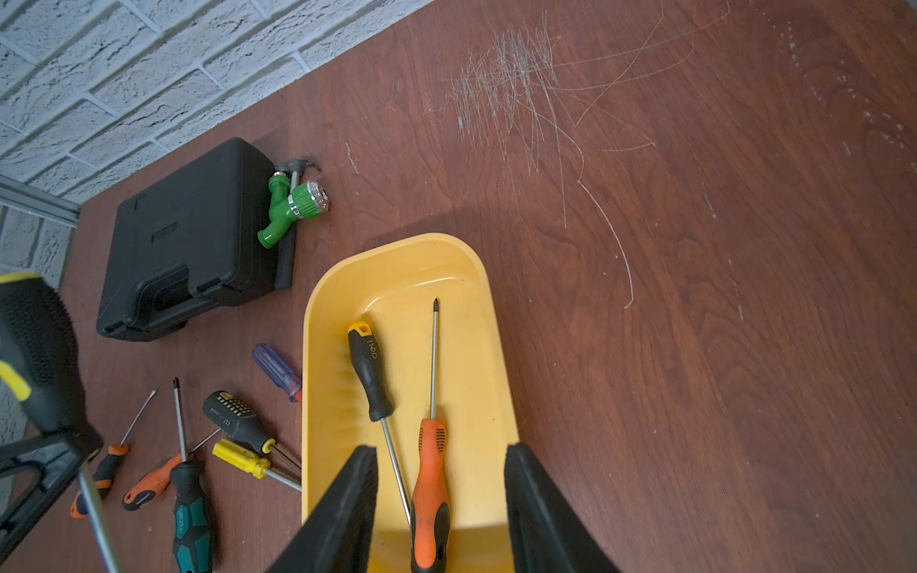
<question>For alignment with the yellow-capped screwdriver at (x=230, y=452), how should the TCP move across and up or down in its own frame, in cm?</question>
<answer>Left: 22.0cm, then down: 20.8cm</answer>
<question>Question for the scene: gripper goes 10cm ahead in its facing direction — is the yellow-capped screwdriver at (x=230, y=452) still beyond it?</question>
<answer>Yep</answer>
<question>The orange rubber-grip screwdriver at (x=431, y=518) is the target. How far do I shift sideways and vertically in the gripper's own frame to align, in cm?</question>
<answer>Left: 1.0cm, then down: 17.1cm</answer>
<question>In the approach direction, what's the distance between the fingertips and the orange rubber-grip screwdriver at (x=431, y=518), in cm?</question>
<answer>8.1cm</answer>
